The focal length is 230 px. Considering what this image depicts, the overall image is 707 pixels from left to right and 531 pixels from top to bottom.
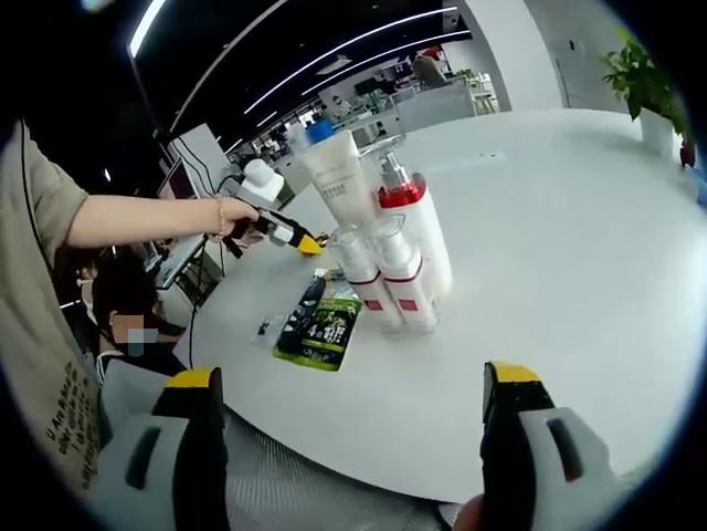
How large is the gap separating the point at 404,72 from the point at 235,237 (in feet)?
15.424

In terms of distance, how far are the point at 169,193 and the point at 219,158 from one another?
11.324 feet

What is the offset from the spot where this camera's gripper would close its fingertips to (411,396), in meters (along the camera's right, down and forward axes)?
(0.039, 0.057, 0.043)

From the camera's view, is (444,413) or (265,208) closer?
(444,413)

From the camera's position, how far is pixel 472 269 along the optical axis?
9.49 inches

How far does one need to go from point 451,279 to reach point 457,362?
93 millimetres

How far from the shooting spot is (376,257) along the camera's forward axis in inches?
6.76

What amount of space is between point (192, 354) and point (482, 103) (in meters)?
2.824

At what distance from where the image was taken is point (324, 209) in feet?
1.997

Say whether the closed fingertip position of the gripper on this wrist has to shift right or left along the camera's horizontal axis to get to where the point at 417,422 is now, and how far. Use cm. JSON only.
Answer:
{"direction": "right", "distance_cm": 4.1}

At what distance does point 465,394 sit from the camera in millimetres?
149

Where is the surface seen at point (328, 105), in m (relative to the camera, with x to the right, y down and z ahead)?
(-0.521, -3.510, 4.278)

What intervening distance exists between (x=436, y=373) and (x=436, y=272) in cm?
9.4

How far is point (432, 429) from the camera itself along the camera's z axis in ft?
0.458

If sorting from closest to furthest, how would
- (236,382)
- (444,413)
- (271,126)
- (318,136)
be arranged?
(444,413) → (236,382) → (318,136) → (271,126)

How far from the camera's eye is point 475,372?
0.159 meters

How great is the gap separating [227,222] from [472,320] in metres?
0.370

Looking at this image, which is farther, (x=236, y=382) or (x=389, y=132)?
(x=389, y=132)

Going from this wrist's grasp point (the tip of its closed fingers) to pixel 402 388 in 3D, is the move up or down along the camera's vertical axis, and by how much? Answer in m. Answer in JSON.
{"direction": "down", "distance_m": 0.054}

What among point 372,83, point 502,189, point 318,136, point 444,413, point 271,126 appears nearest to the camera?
point 444,413

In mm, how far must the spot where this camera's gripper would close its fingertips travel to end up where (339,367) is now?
114

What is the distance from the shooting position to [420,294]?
0.578ft

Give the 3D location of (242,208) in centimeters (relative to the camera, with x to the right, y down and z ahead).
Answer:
(-17.8, -9.0, 34.1)

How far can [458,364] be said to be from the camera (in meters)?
0.172

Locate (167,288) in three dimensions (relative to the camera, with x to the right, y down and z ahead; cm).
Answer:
(-47.2, 6.1, 45.4)

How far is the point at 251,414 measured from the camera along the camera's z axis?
8.68 inches

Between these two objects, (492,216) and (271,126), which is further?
(271,126)
